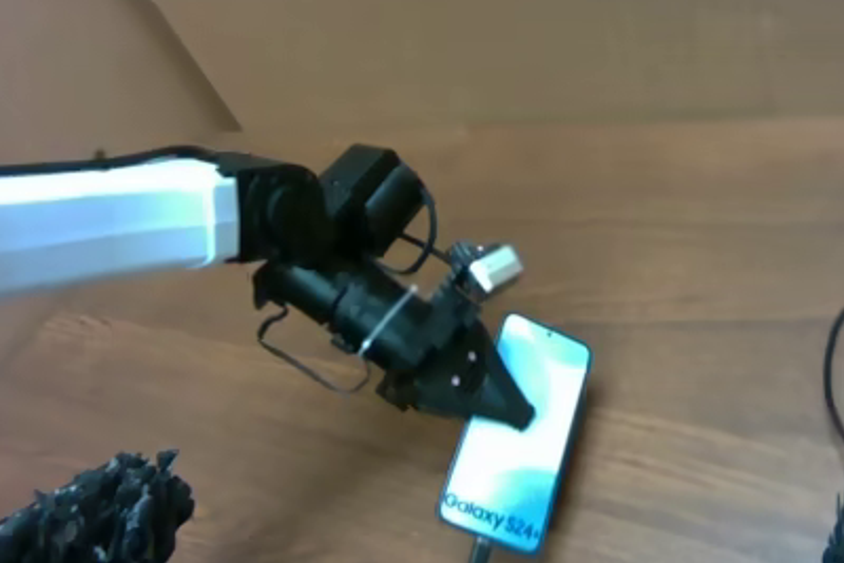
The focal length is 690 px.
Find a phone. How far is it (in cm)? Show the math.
Position in the image: (499, 498)
Endpoints: (486, 536), (554, 332)
Size in the image = sqrt((554 - 486)**2 + (536 - 332)**2) = 215 px
True size ~ 14.9 cm
Distance = focal length * true size / size in the image = 690 * 14.9 / 215 = 47.8 cm
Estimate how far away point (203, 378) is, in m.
0.740
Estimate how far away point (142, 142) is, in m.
1.042
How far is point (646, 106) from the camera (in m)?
0.788
